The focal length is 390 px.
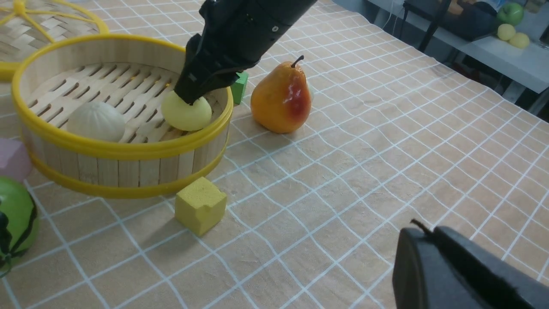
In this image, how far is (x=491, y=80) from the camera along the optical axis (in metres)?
1.306

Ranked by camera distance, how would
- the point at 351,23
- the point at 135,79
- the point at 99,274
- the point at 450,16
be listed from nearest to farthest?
1. the point at 99,274
2. the point at 135,79
3. the point at 351,23
4. the point at 450,16

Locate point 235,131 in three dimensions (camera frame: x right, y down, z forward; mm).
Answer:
(-57, -37, 528)

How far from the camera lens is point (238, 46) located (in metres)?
0.336

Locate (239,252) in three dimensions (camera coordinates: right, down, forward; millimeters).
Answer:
(-37, 91, 379)

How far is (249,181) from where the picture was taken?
46.2 centimetres

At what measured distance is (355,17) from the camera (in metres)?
1.078

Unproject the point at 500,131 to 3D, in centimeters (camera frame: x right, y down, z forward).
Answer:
(43.0, -5.4, 75.0)

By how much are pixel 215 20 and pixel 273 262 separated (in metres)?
0.230

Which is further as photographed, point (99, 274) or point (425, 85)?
point (425, 85)

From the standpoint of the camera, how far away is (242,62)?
350 millimetres

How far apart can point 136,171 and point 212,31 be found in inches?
5.93

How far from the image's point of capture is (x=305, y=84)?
502 mm

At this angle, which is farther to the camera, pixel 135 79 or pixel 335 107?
pixel 335 107

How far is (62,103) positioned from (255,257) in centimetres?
26.7

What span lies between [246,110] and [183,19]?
287 mm

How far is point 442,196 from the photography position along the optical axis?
21.20 inches

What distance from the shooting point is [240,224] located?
0.406 m

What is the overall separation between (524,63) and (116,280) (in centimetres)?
134.3

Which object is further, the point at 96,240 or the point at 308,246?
the point at 308,246

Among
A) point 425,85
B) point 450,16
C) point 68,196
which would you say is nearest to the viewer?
point 68,196

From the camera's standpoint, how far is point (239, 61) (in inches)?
13.72

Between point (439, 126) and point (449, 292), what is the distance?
67.3 centimetres
